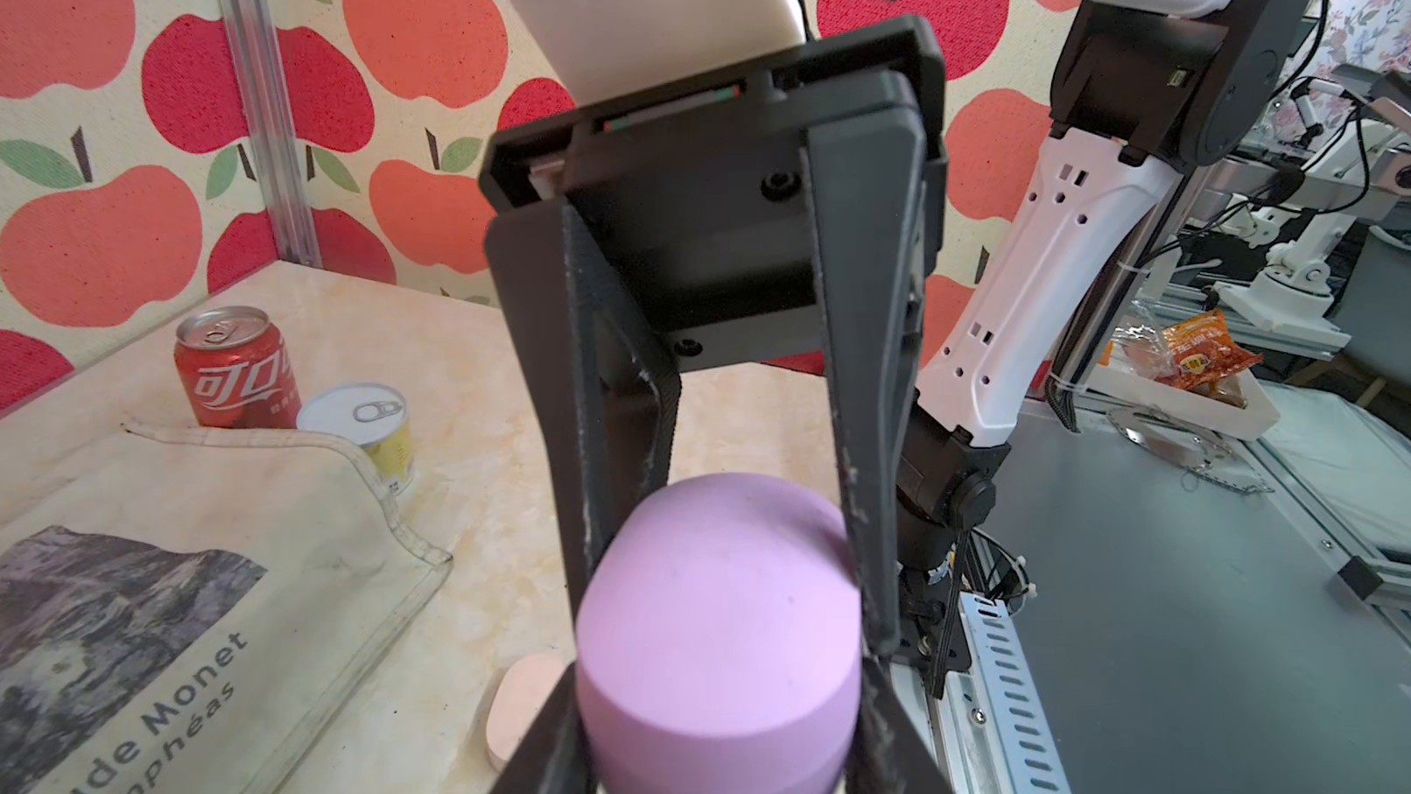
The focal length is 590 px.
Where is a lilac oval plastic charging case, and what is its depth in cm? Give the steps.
Location: (719, 617)
Edges: (578, 668), (860, 668)
Span in the image = 860 − 578 = 282 px
Actual span ≈ 3.7 cm
Depth = focal length × actual span / span in the image = 590 × 3.7 / 282 = 7.7 cm
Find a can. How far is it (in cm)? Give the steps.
Location: (229, 344)
Edges: (219, 308), (249, 427)
Span in the image = √((249 − 219)² + (427 − 308)²) = 123 px
Actual span ≈ 8.7 cm
Depth = focal length × actual span / span in the image = 590 × 8.7 / 123 = 41.7 cm
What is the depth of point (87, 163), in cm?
54.8
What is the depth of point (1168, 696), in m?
0.451
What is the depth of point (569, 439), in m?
0.101
